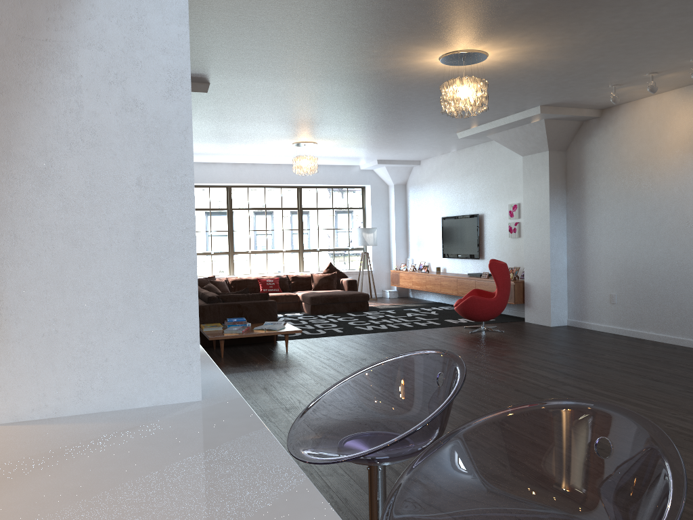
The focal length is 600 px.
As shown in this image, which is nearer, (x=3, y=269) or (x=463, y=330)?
(x=3, y=269)

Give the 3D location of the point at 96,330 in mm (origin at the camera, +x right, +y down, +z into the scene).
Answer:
(-724, 205, 1737)

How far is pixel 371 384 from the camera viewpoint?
186cm

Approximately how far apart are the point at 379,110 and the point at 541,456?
692cm

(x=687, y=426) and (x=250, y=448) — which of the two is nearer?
(x=250, y=448)

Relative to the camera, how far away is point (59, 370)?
1.70m

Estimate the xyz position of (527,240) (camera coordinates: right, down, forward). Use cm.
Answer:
(276, -29, 915)

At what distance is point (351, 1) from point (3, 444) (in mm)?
3611

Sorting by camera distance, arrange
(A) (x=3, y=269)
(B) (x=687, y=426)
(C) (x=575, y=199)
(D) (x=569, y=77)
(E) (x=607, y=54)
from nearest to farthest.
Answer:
(A) (x=3, y=269)
(B) (x=687, y=426)
(E) (x=607, y=54)
(D) (x=569, y=77)
(C) (x=575, y=199)

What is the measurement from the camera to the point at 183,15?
1.80 meters

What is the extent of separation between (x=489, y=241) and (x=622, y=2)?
21.3 feet

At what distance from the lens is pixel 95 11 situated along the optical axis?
5.63 feet

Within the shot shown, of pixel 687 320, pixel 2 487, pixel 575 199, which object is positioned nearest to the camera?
pixel 2 487

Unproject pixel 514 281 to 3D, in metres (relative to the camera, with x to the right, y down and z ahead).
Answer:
(2.61, 0.33, 9.32)

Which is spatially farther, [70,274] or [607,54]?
[607,54]

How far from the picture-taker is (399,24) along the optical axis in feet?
15.2

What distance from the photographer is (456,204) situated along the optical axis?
11603 mm

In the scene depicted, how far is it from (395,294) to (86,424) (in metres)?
12.0

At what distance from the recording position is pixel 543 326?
881 cm

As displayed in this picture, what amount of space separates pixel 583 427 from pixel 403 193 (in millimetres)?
12568

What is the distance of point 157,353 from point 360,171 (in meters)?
12.0

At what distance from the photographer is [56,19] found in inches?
66.2

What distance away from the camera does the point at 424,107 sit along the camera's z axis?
25.1 feet
